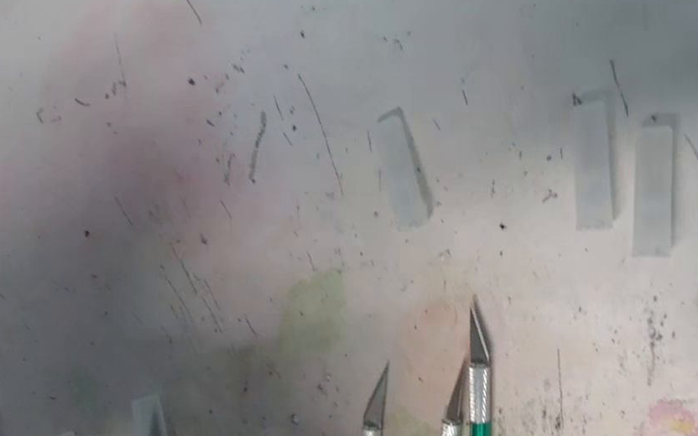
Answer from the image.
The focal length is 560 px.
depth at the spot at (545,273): 20 cm
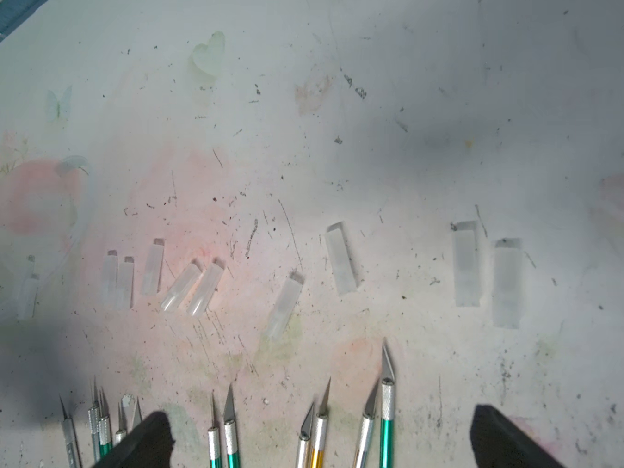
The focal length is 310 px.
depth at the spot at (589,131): 17 cm
